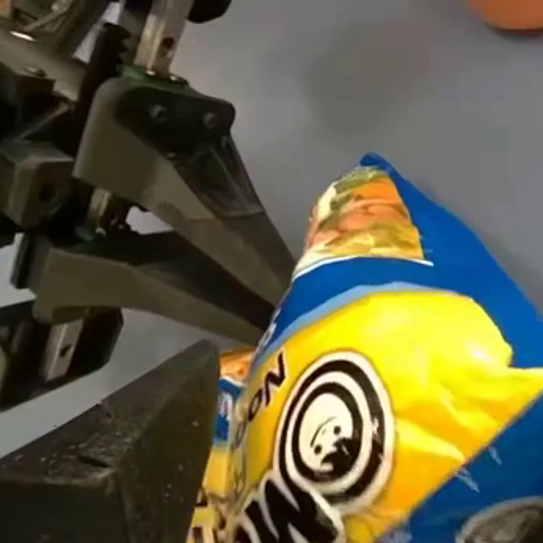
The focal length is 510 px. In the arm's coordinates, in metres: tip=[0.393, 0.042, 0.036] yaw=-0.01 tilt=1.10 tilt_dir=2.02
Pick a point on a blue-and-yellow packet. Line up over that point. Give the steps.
Blue-and-yellow packet: at (424, 424)
Spot straight below the gripper: (429, 404)
Gap right in the picture ≈ 0.026 m
Gap up in the picture ≈ -0.023 m
Picture right, in the arm's axes = (cos(yaw), sin(yaw)) = (cos(-0.01), sin(-0.01)) = (1.000, -0.010)
Picture up, in the arm's axes = (-sin(yaw), cos(yaw)) = (0.010, 1.000)
Move = gap right * picture right + gap up * picture up = 0.026 * (1.000, -0.010) + (-0.023) * (0.010, 1.000) = (0.026, -0.023) m
Target = tip + move = (0.393, 0.042) + (0.026, -0.023) = (0.419, 0.019) m
Distance to move = sqrt(0.026^2 + (-0.023)^2) = 0.035 m
Lined up before moving (within 0.02 m)? 0.035 >= 0.02, so no
